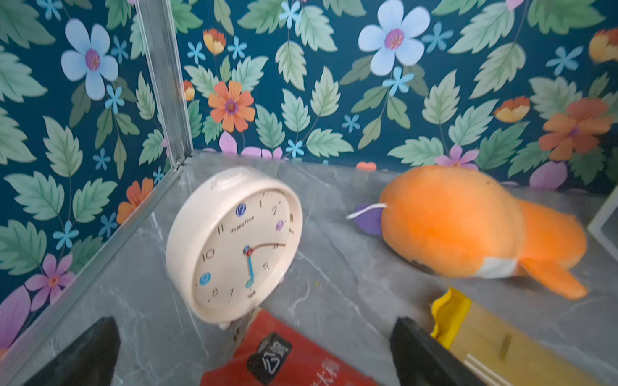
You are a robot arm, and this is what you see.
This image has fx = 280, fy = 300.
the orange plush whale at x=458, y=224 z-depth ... 267 mm.
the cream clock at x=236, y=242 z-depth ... 228 mm.
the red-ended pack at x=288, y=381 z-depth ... 199 mm.
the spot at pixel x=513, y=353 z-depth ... 246 mm.
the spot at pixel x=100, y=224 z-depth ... 360 mm.
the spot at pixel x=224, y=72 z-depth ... 445 mm.
